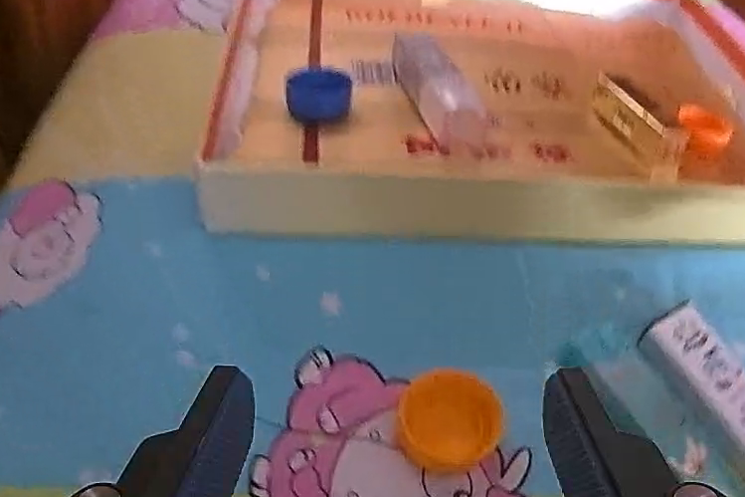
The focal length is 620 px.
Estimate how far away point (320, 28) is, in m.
0.33
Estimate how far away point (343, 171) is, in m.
0.20
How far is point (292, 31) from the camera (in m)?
0.33
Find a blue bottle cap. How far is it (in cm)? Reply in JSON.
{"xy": [316, 92], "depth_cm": 25.8}
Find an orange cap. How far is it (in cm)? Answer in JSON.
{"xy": [450, 415], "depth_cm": 17.1}
